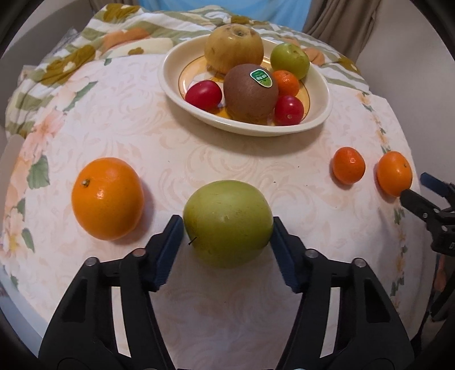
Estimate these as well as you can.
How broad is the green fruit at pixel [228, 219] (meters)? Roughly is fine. 0.05 m
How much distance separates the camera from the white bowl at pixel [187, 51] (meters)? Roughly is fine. 0.19 m
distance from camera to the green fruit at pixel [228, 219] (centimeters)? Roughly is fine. 9 cm
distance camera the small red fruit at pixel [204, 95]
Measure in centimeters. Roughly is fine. 15 cm
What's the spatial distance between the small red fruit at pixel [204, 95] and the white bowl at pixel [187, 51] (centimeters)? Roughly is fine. 10 cm
